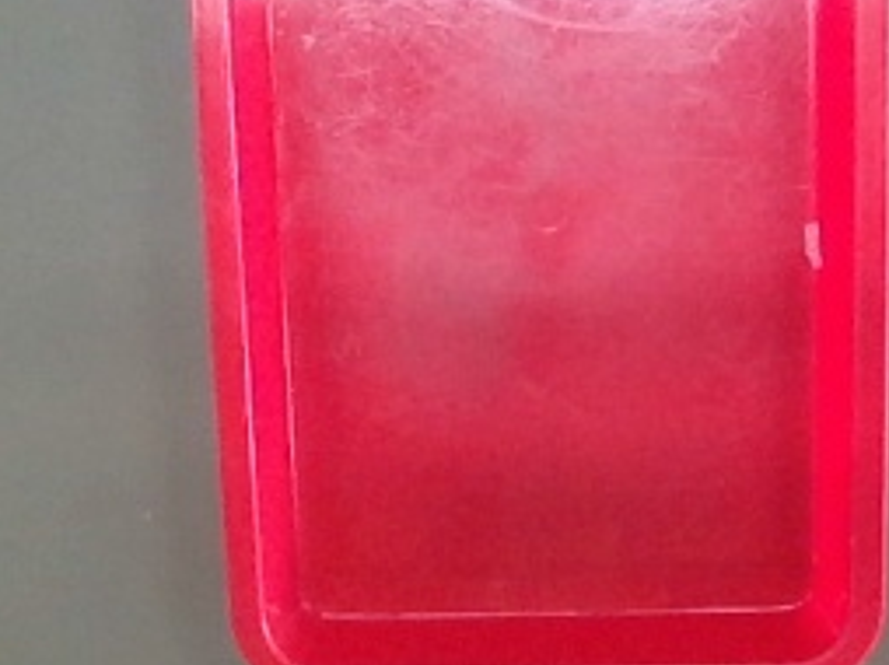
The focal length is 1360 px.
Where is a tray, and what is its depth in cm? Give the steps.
Pixel: (544, 117)
Edge pixels: (210, 281), (885, 268)
Size in pixels = √((885 − 210)² + (281 − 268)²) = 675 px
Physical size ≈ 26.4 cm
Depth = focal length × physical size ÷ size in pixels = 1360 × 26.4 ÷ 675 = 53.2 cm
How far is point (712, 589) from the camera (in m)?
0.575
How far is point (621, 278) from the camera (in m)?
0.557
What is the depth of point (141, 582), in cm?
58.1
